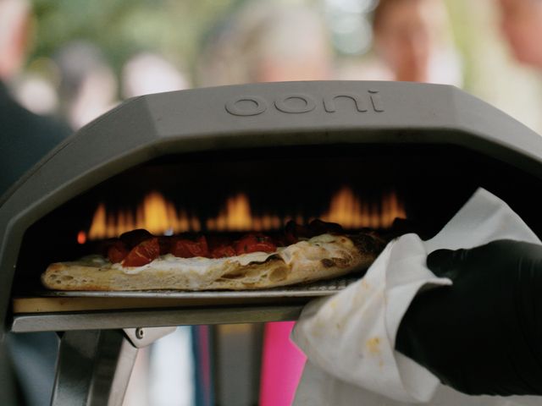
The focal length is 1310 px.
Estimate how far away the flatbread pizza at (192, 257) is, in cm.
85.6
